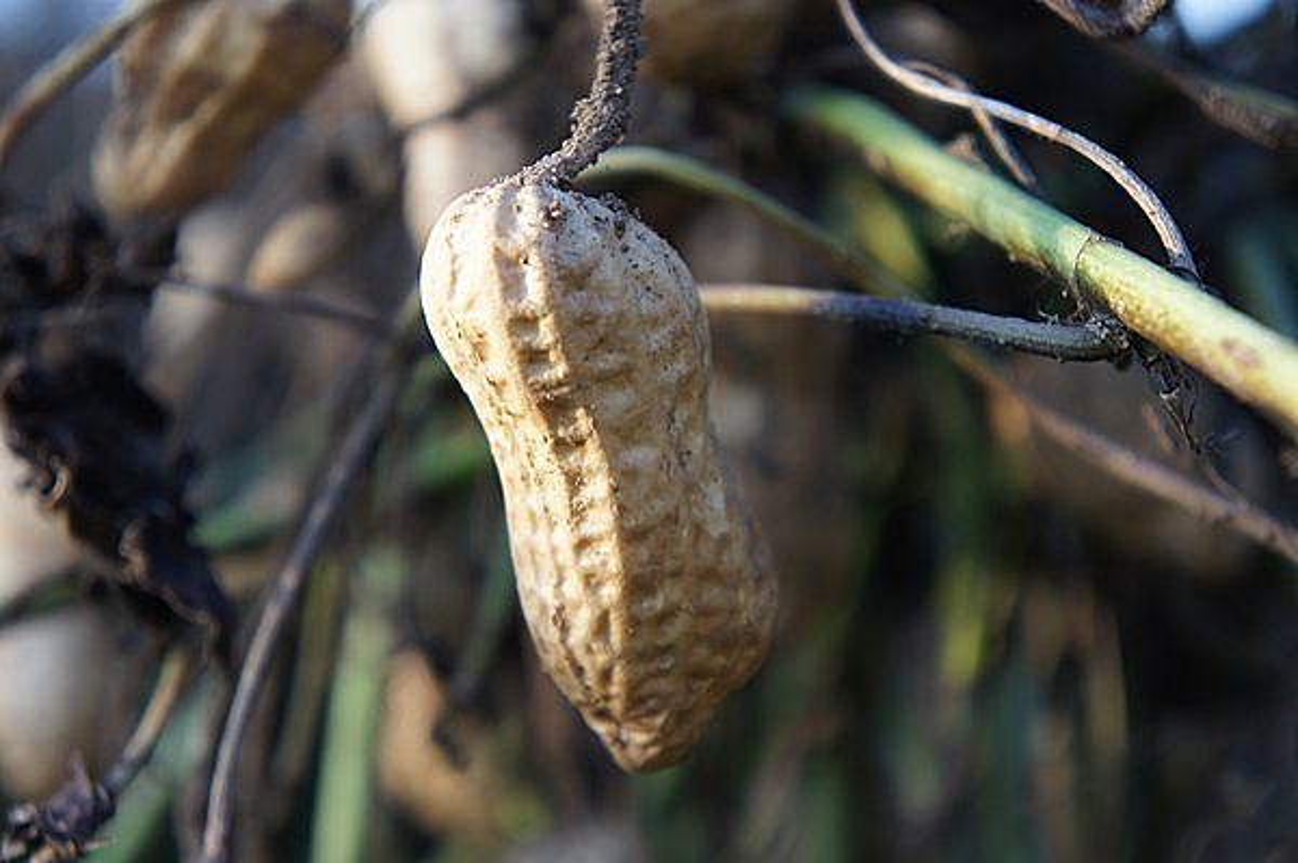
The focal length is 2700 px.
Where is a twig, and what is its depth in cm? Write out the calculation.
Pixel: (920, 321)
Endpoints: (699, 286), (1123, 347)
Apparent span = √((1123 - 699)² + (347 - 286)²) = 428 px
Real span ≈ 3.0 cm
Distance from the camera = focal length · real span / apparent span = 2700 · 3.0 / 428 = 18.9 cm
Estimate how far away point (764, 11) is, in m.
0.236
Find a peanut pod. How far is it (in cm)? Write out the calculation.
Pixel: (604, 457)
Endpoints: (518, 180), (691, 742)
Apparent span = √((691 - 518)² + (742 - 180)²) = 588 px
Real span ≈ 4.1 cm
Distance from the camera = focal length · real span / apparent span = 2700 · 4.1 / 588 = 18.8 cm
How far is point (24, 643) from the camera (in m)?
0.269
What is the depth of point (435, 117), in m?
0.269
